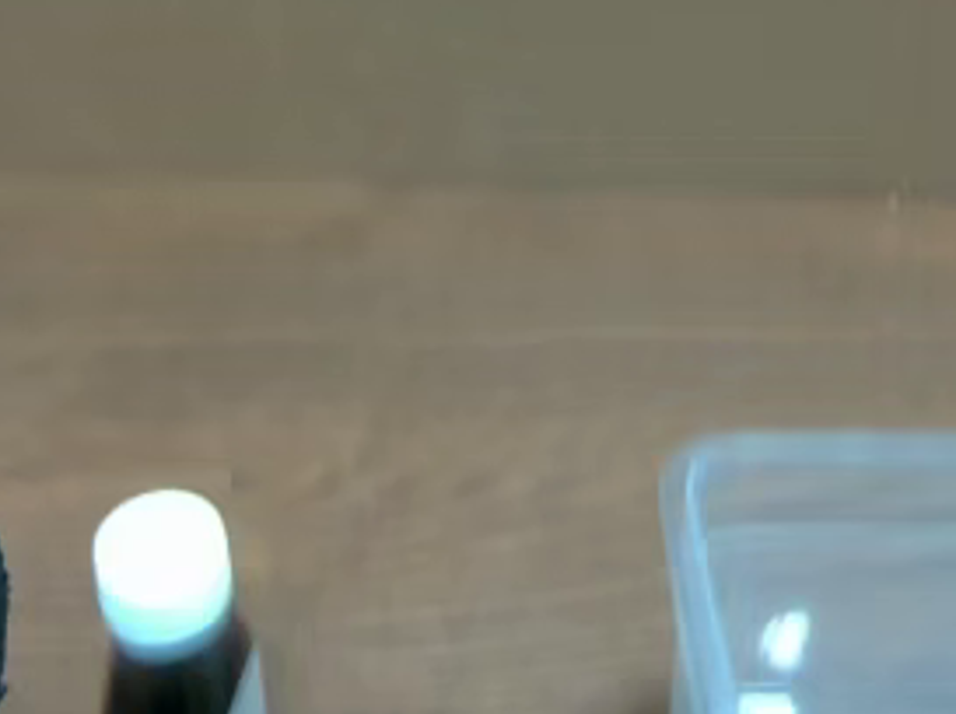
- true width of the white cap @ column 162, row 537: 2.8 centimetres
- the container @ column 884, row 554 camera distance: 33.6 centimetres
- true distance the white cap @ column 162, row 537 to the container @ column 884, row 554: 20.4 centimetres
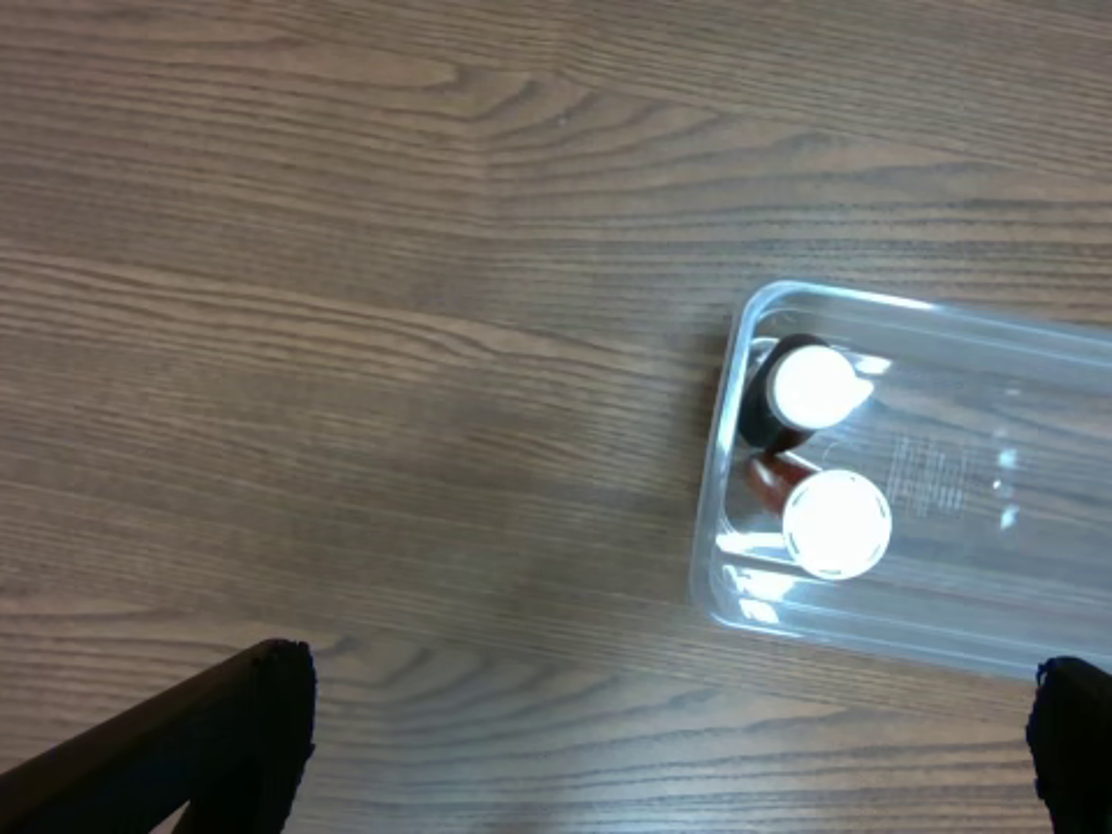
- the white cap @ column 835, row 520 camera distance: 23.5 centimetres
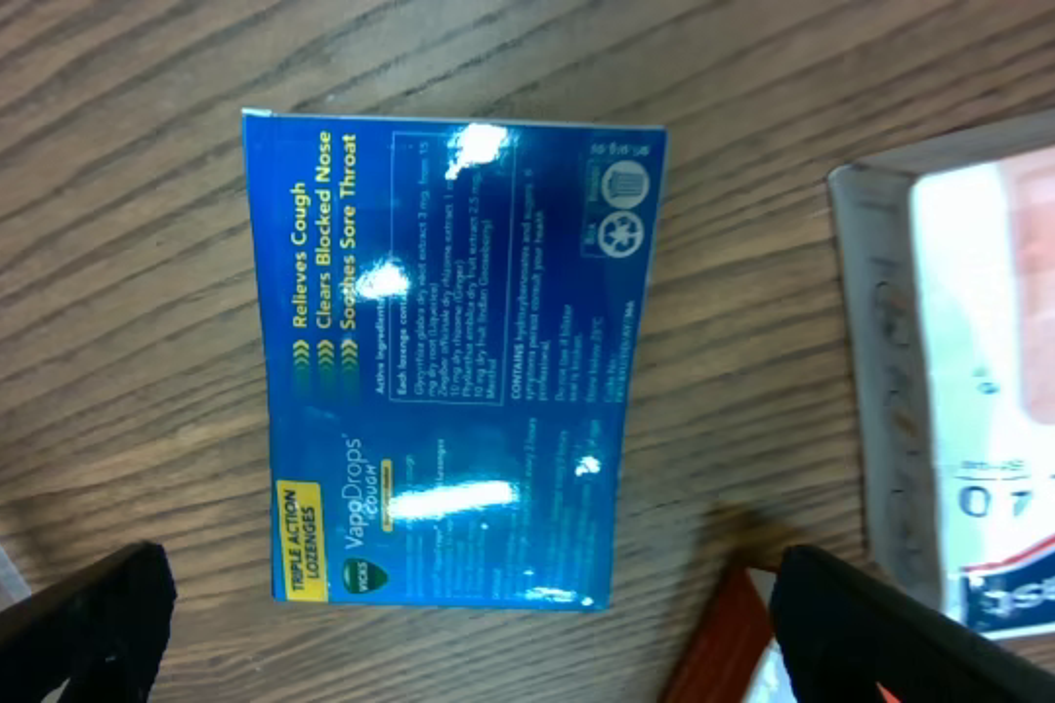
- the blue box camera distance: 12.5 centimetres
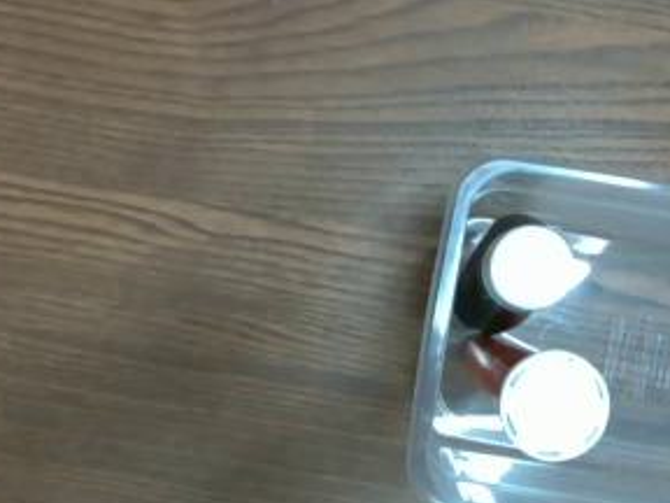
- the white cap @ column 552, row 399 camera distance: 23.4 centimetres
